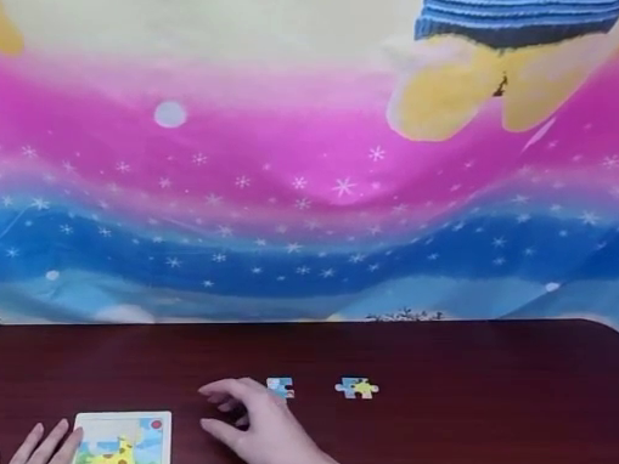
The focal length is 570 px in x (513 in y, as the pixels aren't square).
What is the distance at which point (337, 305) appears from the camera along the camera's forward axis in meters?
0.755

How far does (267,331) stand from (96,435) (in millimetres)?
305

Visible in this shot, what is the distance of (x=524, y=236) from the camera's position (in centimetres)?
73.8

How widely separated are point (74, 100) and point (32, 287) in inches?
12.02

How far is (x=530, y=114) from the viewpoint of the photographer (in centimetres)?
52.9

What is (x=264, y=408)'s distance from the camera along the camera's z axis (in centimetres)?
55.2

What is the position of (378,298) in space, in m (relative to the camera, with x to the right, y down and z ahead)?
(0.087, 0.097, 0.776)

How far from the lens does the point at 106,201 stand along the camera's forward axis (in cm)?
55.7

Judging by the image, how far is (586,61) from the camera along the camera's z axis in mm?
515

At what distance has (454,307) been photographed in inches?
31.88

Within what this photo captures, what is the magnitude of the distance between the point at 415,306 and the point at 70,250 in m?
0.455

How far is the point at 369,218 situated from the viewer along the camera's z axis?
591 mm

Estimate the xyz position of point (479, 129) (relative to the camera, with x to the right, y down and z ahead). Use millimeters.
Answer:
(141, -97, 528)

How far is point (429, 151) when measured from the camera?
1.769 feet

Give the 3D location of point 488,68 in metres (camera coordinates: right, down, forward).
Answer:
(0.137, -0.142, 0.489)

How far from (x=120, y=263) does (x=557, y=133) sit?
1.610 feet

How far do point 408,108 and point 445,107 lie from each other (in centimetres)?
2.9

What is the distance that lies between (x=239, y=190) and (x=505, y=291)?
1.393ft
